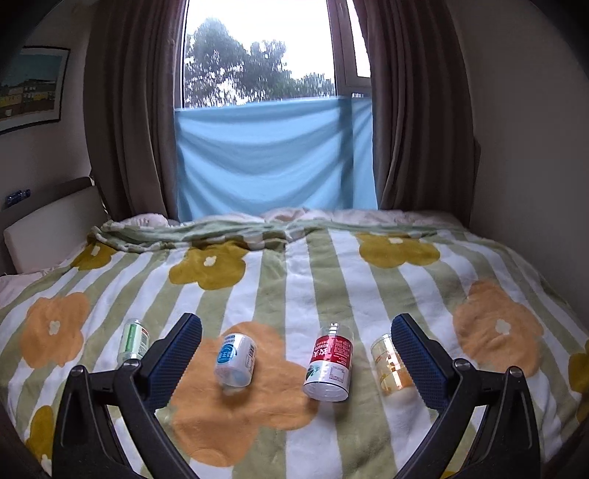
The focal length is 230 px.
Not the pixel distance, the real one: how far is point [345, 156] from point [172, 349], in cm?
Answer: My estimate is 119.4 cm.
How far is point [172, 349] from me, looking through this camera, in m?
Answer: Somewhere near 0.078 m.
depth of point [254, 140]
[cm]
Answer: It's about 104.8 cm away.
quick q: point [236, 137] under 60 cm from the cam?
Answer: no
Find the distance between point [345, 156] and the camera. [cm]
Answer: Estimated at 109.4 cm.
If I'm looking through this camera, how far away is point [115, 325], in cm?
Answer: Point [115, 325] sits about 41.1 cm away.
